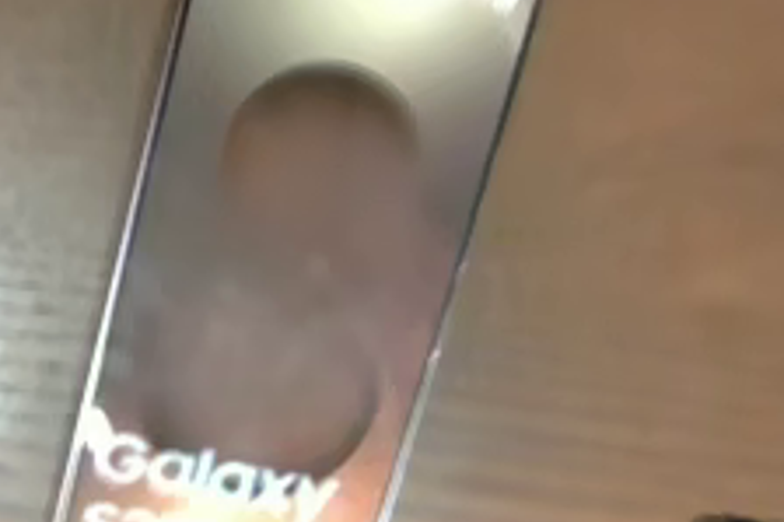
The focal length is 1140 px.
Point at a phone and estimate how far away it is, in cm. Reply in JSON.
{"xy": [351, 29], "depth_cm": 24.7}
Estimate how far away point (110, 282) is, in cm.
26.3
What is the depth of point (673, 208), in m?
0.275
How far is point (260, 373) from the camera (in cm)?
27.1
